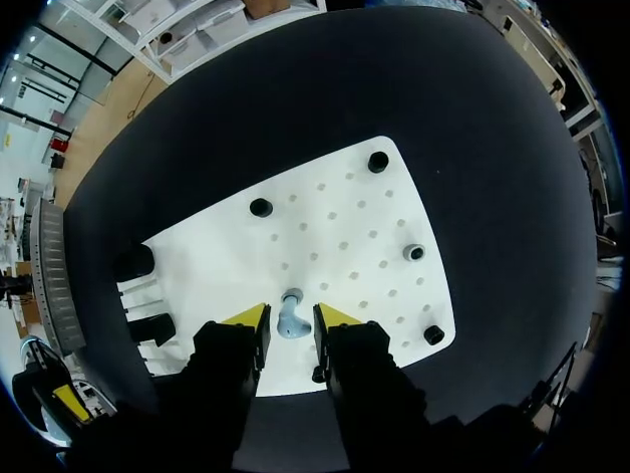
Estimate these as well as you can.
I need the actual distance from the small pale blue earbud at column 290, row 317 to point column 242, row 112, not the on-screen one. 15.9 cm
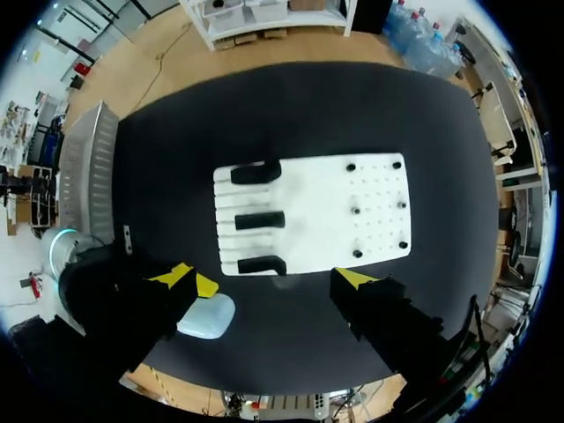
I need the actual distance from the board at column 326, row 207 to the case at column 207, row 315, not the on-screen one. 19.6 cm
